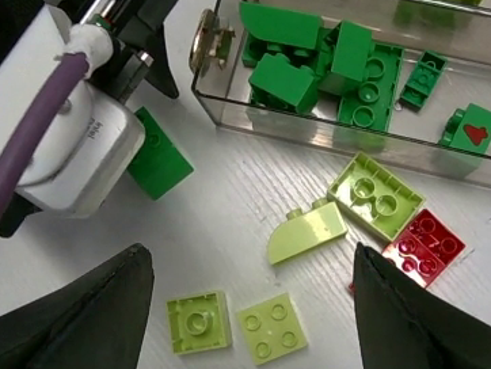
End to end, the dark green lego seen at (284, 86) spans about four centimetres.
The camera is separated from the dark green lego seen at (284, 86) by twenty-eight centimetres.
